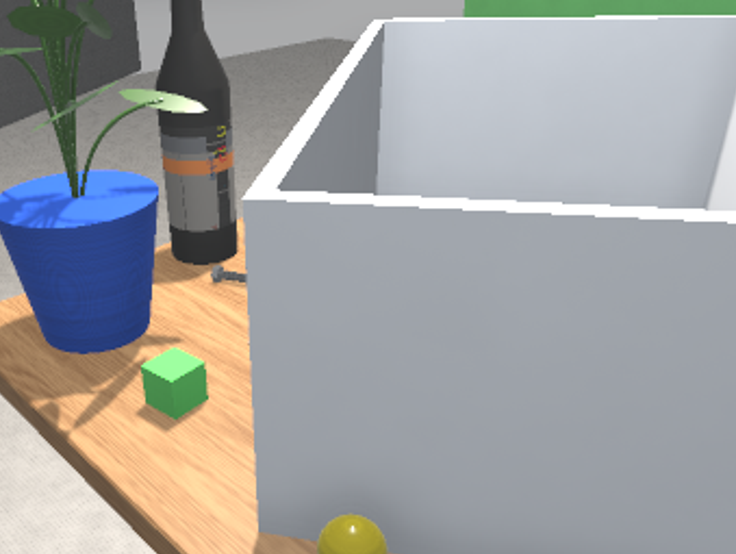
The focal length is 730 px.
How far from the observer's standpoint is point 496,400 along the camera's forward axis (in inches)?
15.08

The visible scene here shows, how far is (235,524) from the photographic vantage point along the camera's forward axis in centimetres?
44.9

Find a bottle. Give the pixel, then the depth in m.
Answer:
[196,135], 0.730 m

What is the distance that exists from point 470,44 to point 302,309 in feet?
1.947

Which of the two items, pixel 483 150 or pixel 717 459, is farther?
pixel 483 150

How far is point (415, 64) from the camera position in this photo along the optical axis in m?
0.891

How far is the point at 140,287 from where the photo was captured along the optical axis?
2.041 feet

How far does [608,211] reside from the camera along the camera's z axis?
341 millimetres

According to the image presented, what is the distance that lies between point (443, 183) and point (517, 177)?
3.39 inches

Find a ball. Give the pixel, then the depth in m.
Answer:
(352, 550), 0.394 m

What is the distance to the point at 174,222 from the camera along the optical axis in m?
0.780

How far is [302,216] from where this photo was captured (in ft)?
1.148

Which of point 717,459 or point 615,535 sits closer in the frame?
point 717,459

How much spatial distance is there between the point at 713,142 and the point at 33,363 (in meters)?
0.763

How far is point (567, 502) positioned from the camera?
0.406 metres

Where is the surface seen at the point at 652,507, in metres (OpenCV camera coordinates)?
(0.145, 0.120, 0.401)

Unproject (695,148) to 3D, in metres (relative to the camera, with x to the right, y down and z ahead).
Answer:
(0.358, -0.140, 0.906)

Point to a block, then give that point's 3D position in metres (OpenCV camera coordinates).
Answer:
(174, 383), at (-0.145, 0.079, 0.530)

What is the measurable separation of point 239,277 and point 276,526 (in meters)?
0.350
